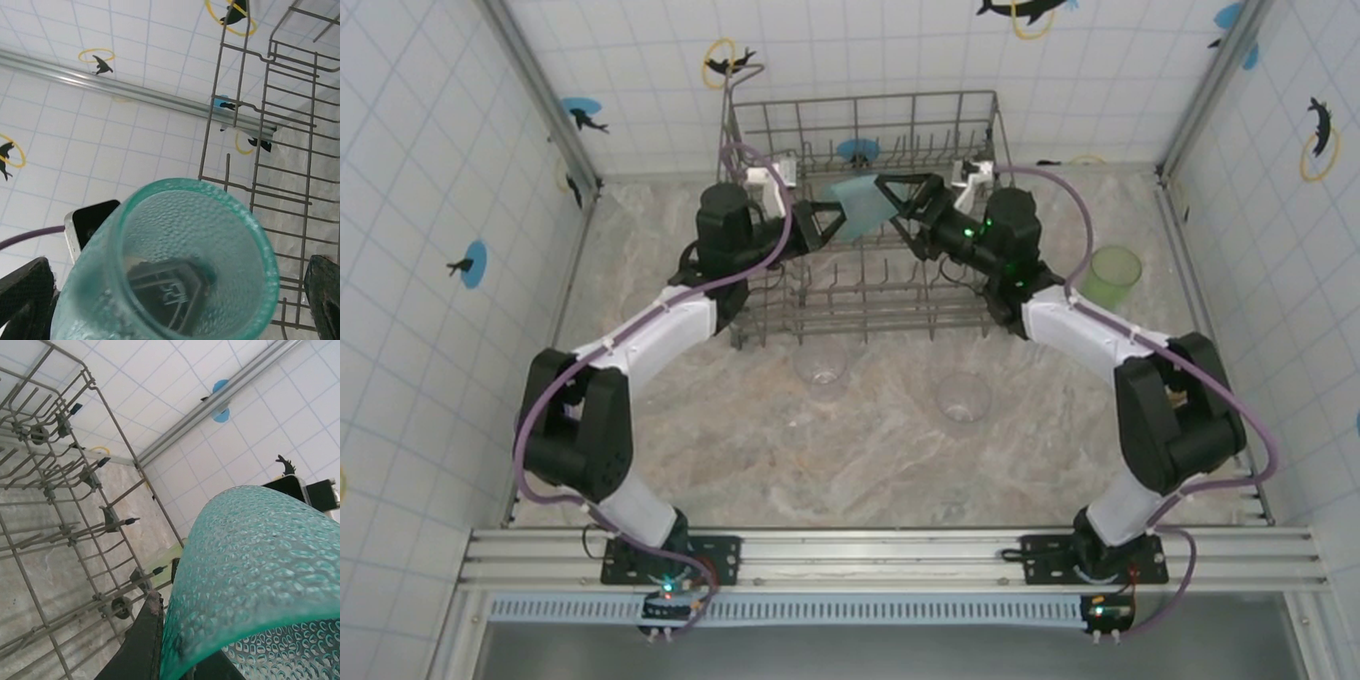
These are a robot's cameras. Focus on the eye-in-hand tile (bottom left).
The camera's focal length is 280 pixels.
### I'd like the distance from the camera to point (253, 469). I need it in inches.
28.2 in

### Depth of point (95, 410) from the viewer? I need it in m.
0.561 m

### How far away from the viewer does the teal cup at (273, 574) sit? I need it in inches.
2.5 in

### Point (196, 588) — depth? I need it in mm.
77 mm

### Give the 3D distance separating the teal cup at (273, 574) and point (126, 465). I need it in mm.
713 mm

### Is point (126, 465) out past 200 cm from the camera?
no

